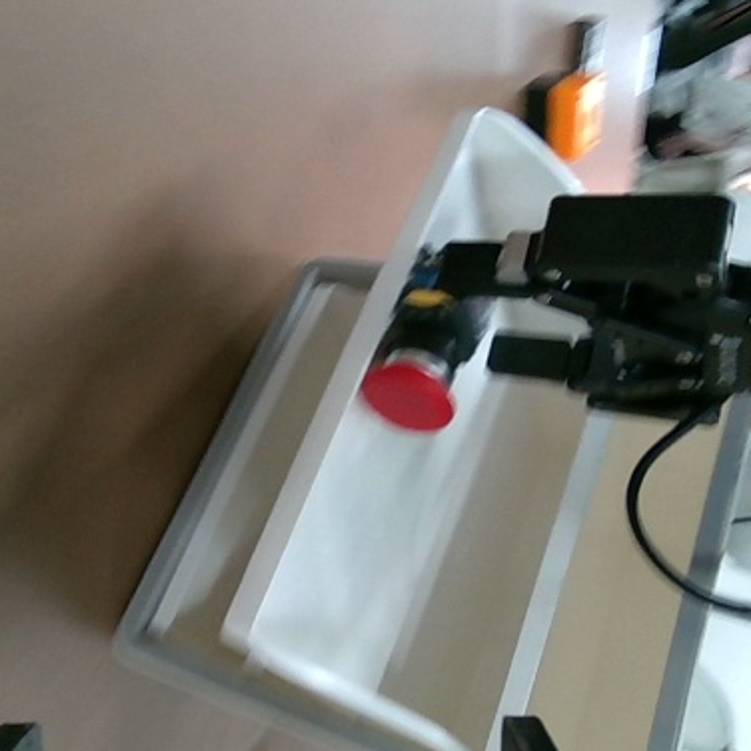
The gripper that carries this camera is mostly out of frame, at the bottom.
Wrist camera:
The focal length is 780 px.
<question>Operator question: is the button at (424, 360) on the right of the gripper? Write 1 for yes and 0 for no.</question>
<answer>1</answer>
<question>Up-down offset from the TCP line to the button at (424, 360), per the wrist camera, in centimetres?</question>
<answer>up 8.2</answer>
